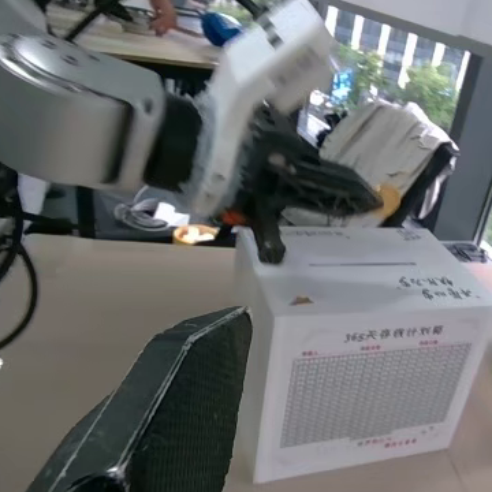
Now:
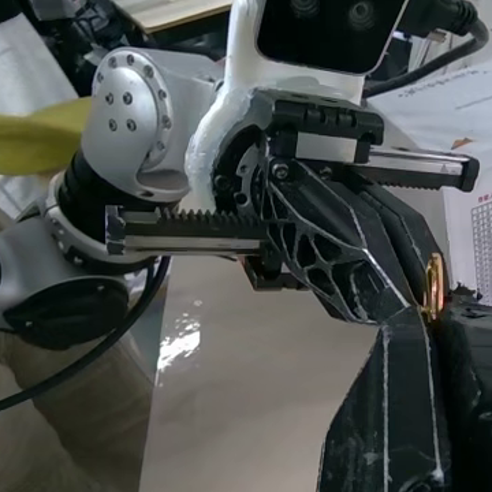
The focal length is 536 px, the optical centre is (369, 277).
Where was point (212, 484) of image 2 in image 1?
out of view
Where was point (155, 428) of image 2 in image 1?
out of view
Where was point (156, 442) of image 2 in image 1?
out of view
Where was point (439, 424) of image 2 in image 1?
on the gripper
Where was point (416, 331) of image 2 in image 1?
on the gripper
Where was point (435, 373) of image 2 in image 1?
on the gripper
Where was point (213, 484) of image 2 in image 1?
out of view
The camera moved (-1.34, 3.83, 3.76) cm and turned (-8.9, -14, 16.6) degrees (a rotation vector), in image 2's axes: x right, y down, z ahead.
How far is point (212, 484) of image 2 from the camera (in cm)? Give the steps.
In image 1: out of view, so can't triangulate
Depth by eye: about 32.2 cm
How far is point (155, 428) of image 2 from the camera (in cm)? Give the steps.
In image 1: out of view, so can't triangulate
Depth by eye: about 36.4 cm
